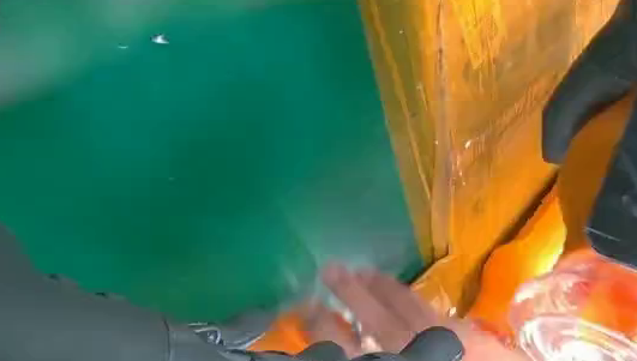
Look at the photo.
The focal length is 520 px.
Query: How far does the camera sit from pixel (253, 305)? Tell me briefly.
Result: From the lens, pixel (253, 305) is about 30.4cm away.
Query: how far away is pixel (407, 276) from the camera in this shot
Tell me briefly.
Result: The estimated depth of pixel (407, 276) from the camera is 40.1cm.
Query: depth of pixel (362, 264)
Tell me briefly.
Result: From the viewpoint of this photo, pixel (362, 264) is 35.9cm away.
Query: I need the actual distance from pixel (274, 307) to pixel (310, 276), not the on-screen one. Tell me briefly.
Result: Going straight from pixel (274, 307) to pixel (310, 276) covers 3.0cm.
Query: Could you check if pixel (310, 276) is closer to the camera than 20cm? Write 1 for yes and 0 for no.
Result: 0
Query: Tell me the distance between the camera and pixel (274, 307). Tell me briefly.
Result: The camera depth at pixel (274, 307) is 31.7cm.
